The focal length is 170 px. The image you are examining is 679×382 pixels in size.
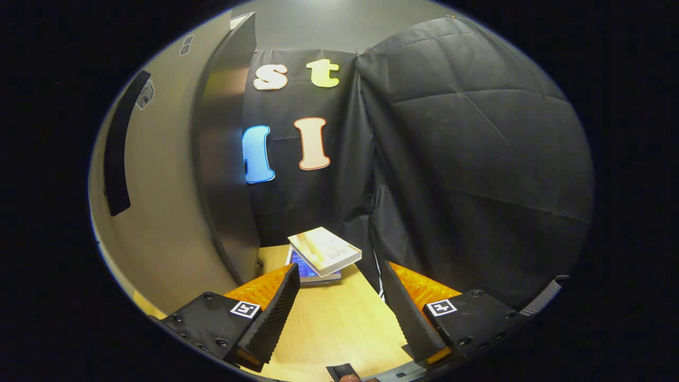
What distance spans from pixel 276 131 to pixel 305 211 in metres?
0.49

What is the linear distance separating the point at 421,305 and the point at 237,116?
0.62m

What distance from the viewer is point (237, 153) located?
1.434 feet

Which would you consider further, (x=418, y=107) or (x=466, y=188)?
(x=418, y=107)

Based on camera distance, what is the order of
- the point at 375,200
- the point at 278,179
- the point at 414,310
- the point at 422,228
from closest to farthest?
the point at 414,310
the point at 422,228
the point at 278,179
the point at 375,200

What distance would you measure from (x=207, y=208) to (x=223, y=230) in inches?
2.98

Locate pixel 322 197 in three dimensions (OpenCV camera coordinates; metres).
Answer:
(-0.093, 0.012, 0.917)

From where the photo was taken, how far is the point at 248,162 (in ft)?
2.14

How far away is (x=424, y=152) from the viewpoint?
22.51 inches

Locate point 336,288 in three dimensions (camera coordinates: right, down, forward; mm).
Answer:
(-12, 356, 492)

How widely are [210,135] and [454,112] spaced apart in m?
0.67

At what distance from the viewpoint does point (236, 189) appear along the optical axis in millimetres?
414

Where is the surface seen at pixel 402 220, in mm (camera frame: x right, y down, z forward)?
(314, 148, 807)

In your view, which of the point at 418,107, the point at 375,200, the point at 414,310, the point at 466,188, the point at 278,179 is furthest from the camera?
the point at 375,200

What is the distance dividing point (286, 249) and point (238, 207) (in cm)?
40.8

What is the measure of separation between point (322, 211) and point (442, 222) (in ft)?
2.03

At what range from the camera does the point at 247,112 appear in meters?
0.62

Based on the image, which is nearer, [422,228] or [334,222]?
[422,228]

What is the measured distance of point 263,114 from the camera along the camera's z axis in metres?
0.68

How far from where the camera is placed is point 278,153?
755mm

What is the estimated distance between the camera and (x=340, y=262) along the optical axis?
51.0 cm

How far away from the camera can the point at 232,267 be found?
0.921ft

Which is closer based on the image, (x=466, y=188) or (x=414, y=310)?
(x=414, y=310)
